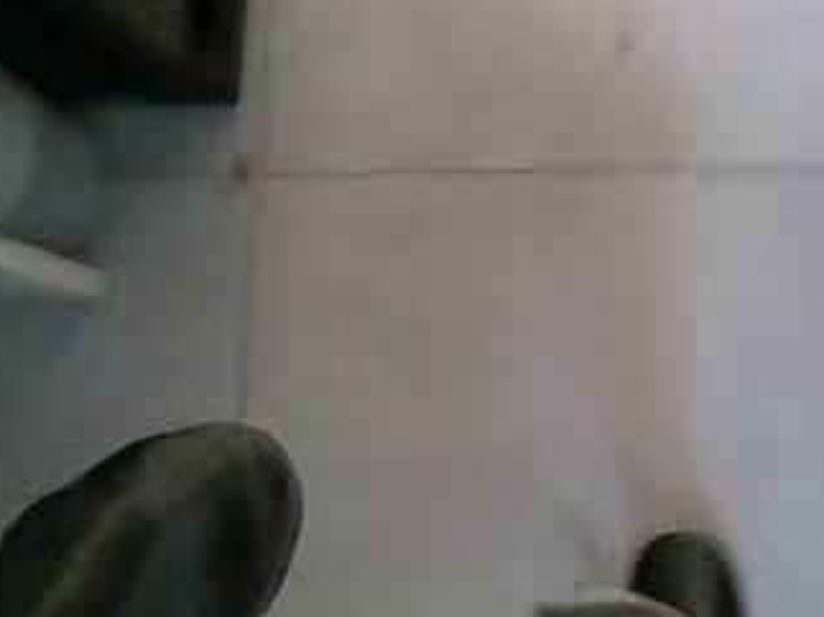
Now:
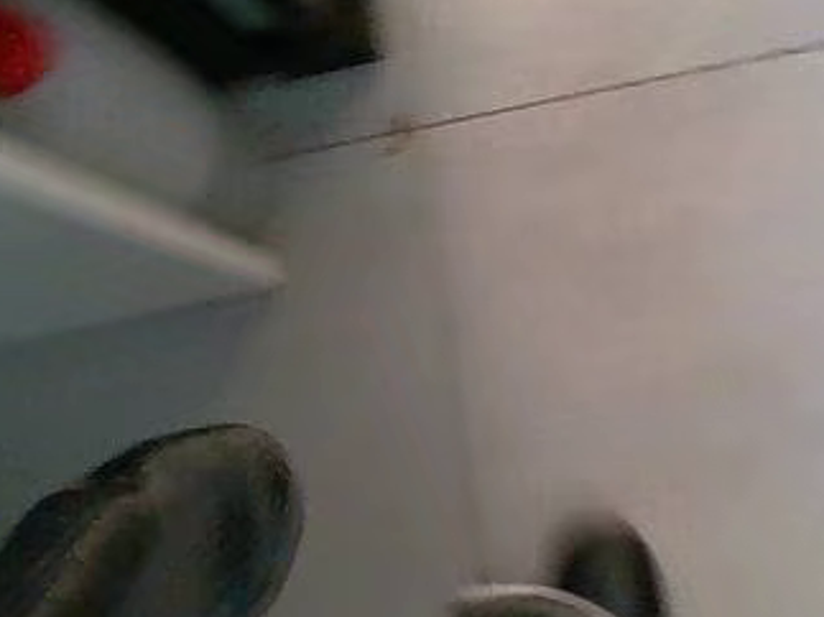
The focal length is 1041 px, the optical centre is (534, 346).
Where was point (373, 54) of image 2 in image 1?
[228, 97]
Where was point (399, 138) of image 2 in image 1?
[241, 180]
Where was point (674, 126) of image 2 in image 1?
[495, 219]
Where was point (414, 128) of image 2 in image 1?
[257, 174]
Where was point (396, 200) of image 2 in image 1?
[224, 240]
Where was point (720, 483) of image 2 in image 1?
[474, 566]
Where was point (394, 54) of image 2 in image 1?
[246, 102]
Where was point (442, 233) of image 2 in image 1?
[261, 280]
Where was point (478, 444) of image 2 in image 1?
hidden
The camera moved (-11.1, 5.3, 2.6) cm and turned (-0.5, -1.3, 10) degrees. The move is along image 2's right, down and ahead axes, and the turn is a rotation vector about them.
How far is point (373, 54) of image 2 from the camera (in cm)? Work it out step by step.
Same point in image 1: (228, 97)
Lens distortion: small
Without the rotation = (228, 97) rotated by (0.5, 1.3, -10) degrees = (214, 144)
Parallax in x = 214 - 373 = -159 px
Pixels from centre = 214 - 534 = -320 px
Depth = (focal length × move right - pixels from centre × move ahead) / parallax = (1041 × (-11.1) - (-320) × 2.6) / (-159) = (-11555.1 - (-832)) / (-159) = -10723.1 / (-159) = 67.4 cm
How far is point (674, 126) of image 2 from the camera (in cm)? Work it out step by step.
Same point in image 1: (495, 219)
Lens distortion: small
Without the rotation = (495, 219) rotated by (0.5, 1.3, -10) degrees = (496, 217)
Parallax in x = 496 - 674 = -178 px
Pixels from centre = 496 - 534 = -38 px
Depth = (focal length × move right - pixels from centre × move ahead) / parallax = (1041 × (-11.1) - (-38) × 2.6) / (-178) = (-11555.1 - (-98.8)) / (-178) = -11456.3 / (-178) = 64.4 cm
